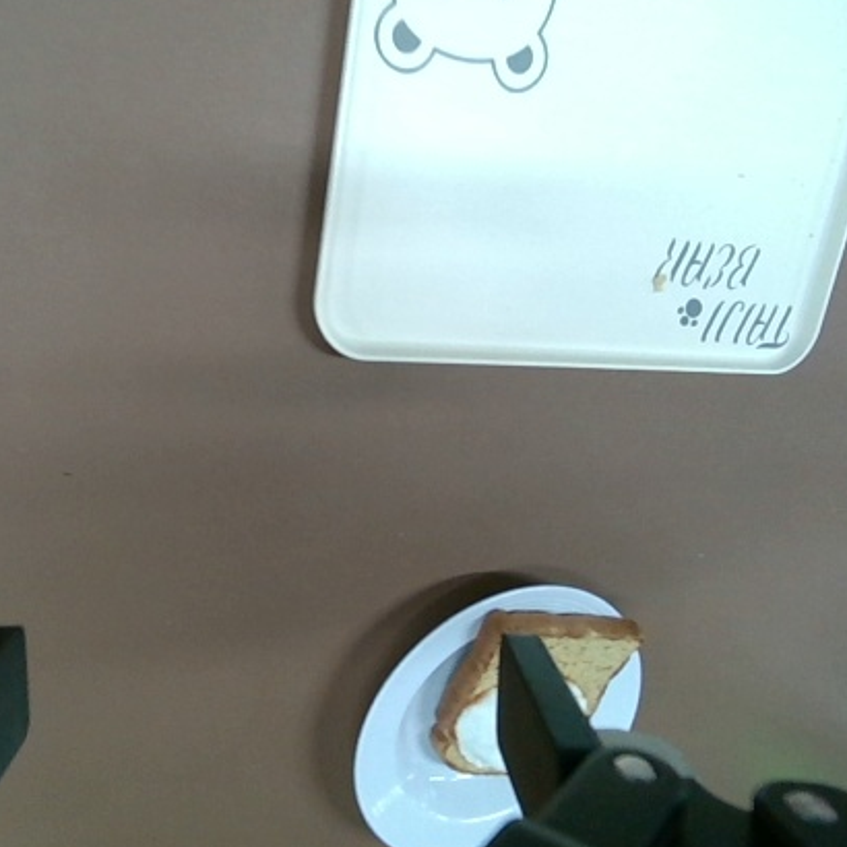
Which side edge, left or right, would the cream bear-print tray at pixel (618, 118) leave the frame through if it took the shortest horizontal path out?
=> right
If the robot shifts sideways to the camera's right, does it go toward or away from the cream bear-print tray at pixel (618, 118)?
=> toward
